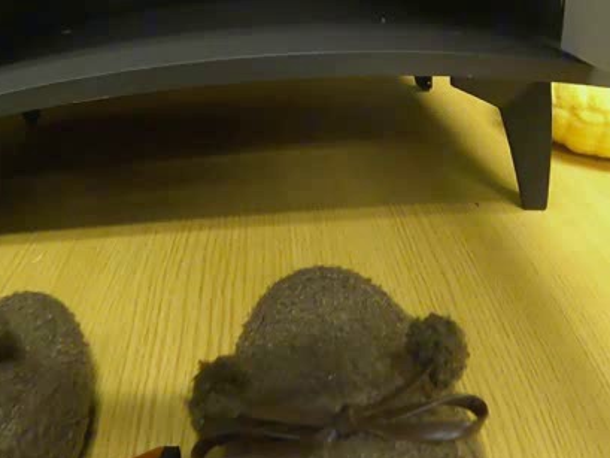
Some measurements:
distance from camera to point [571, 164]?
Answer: Somewhere near 0.379 metres.
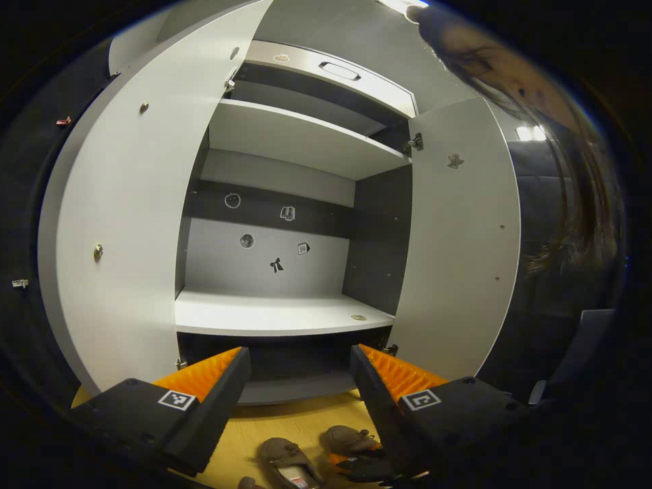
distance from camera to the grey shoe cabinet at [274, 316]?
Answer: Somewhere near 0.410 metres.
